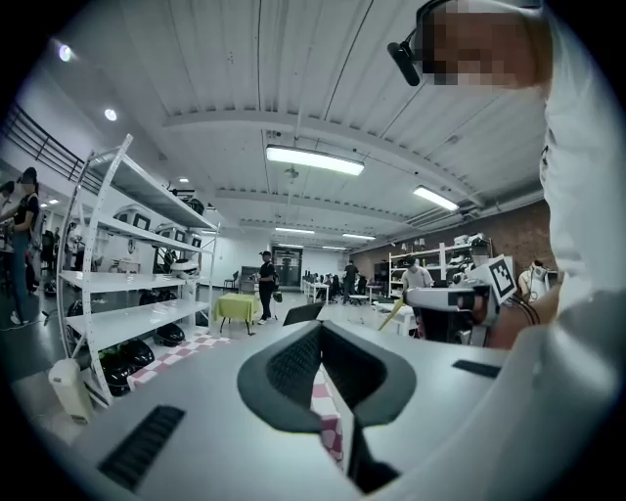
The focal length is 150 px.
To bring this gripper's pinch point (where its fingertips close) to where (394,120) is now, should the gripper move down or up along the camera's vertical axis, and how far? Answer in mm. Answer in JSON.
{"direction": "up", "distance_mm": 1534}

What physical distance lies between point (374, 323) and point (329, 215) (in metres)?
3.15

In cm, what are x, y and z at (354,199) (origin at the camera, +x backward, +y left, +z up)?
(-324.8, -89.3, 117.3)

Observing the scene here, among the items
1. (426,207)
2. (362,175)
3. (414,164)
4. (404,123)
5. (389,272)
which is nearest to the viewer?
(404,123)

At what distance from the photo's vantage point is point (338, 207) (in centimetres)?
343.5

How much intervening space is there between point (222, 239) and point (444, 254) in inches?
270.73

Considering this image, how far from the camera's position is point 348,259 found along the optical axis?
18.091ft

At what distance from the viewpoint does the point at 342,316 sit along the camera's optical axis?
3.87 m

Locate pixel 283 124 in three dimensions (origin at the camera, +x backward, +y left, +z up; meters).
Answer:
(-1.248, 0.340, 1.304)

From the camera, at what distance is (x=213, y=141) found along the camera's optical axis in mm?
1576

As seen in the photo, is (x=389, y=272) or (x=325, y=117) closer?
(x=325, y=117)

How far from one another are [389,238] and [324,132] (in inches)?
169.26

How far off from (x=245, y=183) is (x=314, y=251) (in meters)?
3.36

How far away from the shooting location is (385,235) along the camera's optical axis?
193.33 inches

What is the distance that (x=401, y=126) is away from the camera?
1.30 meters

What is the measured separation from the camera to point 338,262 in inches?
218.50

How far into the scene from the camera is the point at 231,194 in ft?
9.62

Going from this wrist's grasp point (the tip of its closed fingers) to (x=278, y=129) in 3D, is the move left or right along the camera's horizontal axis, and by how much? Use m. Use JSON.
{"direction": "left", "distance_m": 0.414}

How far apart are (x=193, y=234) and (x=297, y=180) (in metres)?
2.02

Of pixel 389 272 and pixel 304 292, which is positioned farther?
pixel 304 292

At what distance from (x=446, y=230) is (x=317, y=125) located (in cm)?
418.6

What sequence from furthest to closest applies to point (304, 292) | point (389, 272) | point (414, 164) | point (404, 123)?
1. point (304, 292)
2. point (389, 272)
3. point (414, 164)
4. point (404, 123)

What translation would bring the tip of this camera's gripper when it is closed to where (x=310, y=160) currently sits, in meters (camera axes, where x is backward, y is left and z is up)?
(-1.508, 0.072, 1.123)

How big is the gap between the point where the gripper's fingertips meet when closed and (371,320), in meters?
4.13

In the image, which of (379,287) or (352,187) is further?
(379,287)

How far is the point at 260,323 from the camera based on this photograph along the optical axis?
3026 millimetres

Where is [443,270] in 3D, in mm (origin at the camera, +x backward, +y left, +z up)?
(-2817, -2994, -487)
